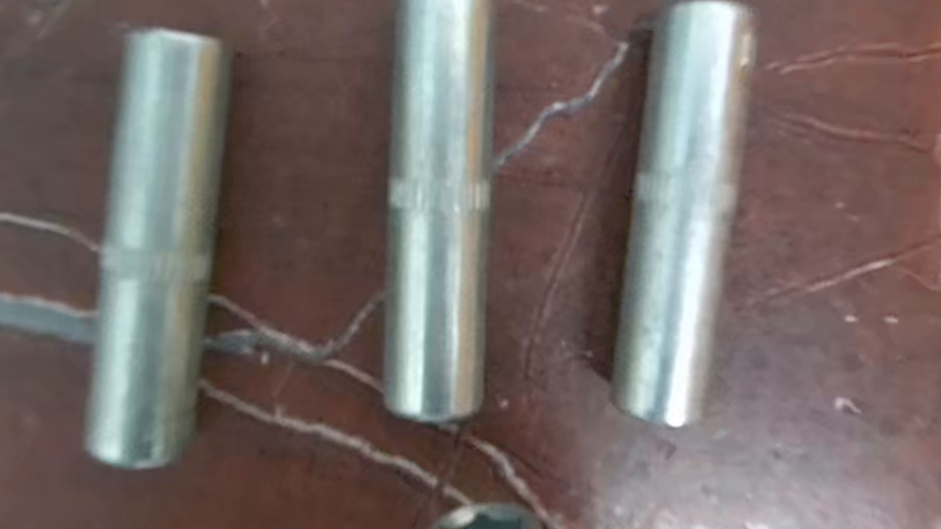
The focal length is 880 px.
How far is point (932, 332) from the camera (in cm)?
11.7
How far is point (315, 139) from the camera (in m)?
0.107
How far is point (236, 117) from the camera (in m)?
0.106
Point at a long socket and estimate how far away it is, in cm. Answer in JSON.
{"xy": [167, 143], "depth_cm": 9.6}
